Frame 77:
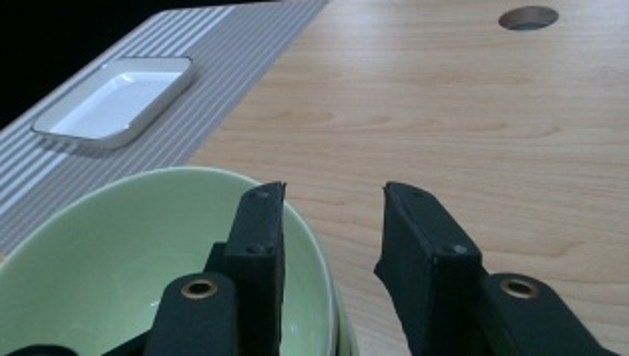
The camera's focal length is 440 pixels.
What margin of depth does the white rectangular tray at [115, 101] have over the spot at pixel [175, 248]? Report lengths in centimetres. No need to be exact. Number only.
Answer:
31
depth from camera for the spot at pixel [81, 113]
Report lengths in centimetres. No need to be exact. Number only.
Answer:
49
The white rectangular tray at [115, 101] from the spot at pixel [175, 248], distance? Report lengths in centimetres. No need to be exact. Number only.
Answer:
37
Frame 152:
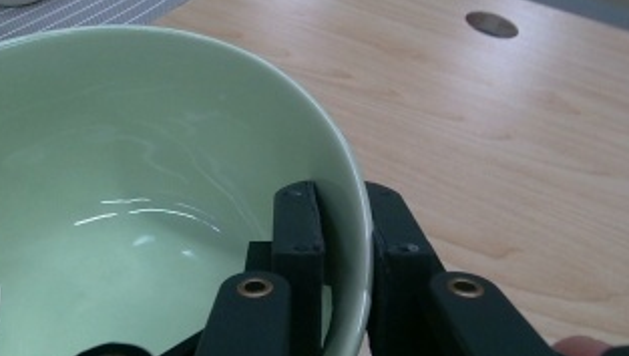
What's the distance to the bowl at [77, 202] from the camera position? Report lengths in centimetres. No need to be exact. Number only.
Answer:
16
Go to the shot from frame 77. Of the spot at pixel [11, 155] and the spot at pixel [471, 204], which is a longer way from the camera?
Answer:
spot at pixel [11, 155]
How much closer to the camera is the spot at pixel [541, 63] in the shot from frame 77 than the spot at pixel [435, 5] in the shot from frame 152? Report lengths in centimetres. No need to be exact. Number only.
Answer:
7
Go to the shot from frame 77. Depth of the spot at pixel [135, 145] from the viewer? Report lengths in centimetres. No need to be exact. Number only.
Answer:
41
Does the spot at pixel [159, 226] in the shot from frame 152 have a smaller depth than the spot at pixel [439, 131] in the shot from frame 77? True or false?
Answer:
True.
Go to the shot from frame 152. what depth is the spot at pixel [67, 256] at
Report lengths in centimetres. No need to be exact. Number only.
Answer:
16
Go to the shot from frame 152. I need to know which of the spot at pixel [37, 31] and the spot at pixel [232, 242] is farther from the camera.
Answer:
spot at pixel [37, 31]
